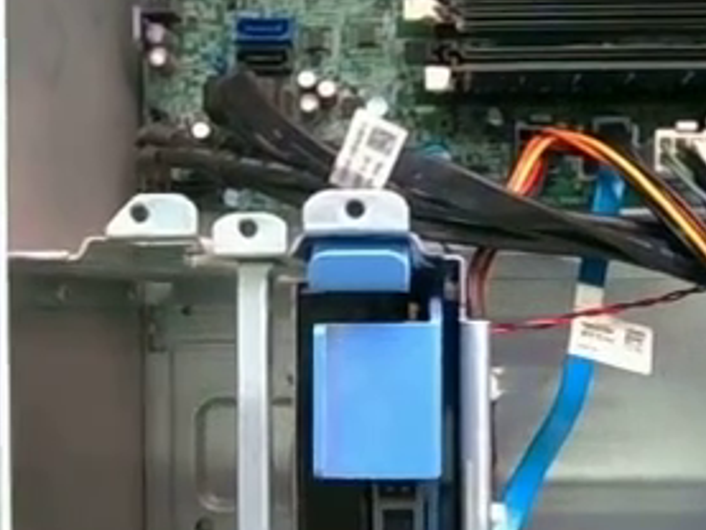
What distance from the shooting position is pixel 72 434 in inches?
10.19

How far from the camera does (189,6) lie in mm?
314

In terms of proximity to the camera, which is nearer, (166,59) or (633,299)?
(633,299)

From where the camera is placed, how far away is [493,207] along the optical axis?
24.1 centimetres

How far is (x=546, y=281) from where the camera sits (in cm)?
30.9

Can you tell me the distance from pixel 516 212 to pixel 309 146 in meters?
0.052

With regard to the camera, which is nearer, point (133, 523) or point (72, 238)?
point (72, 238)

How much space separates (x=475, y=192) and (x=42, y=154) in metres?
0.101

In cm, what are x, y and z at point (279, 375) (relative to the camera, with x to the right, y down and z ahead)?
(-1.3, 1.9, 17.5)

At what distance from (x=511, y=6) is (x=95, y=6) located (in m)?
0.117

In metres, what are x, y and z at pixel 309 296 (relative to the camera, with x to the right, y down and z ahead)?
(-0.007, 0.006, 0.170)

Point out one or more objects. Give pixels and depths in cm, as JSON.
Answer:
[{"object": "disk", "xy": [360, 398], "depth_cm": 16.7}]

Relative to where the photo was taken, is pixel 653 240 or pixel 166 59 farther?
pixel 166 59

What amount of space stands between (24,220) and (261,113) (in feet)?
0.210

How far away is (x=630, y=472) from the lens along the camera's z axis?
0.315 m

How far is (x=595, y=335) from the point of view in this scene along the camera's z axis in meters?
0.261

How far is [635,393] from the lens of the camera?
1.038ft

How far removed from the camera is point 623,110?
29.7 centimetres
